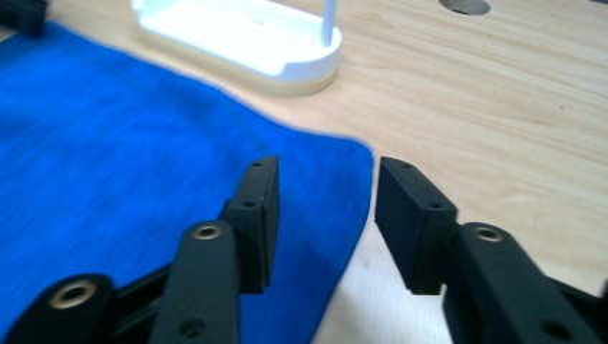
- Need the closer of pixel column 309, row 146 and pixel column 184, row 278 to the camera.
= pixel column 184, row 278
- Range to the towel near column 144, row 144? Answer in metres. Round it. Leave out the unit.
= 0.17
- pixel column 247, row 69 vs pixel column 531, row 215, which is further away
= pixel column 247, row 69
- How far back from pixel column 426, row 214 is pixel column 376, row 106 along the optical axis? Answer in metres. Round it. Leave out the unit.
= 0.13
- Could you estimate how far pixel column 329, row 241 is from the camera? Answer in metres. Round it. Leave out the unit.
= 0.14
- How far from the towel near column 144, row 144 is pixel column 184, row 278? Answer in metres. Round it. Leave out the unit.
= 0.14
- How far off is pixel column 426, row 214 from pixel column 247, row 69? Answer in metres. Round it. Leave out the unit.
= 0.16
